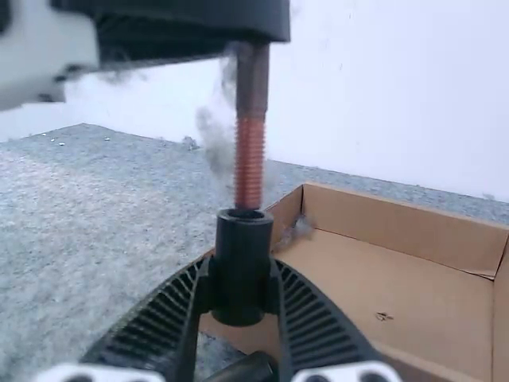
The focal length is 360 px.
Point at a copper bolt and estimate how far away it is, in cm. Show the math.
Position in the image: (251, 56)
Opposite edges: (250, 209), (253, 45)
Apparent size = sqrt((253 - 250)**2 + (209 - 45)**2) = 164 px
True size ~ 4.9 cm
Depth = focal length * true size / apparent size = 360 * 4.9 / 164 = 10.8 cm
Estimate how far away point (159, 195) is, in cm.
38.3
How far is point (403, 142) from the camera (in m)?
0.402
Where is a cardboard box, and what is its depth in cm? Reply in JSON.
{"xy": [417, 274], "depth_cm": 26.1}
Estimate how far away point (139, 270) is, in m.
0.266
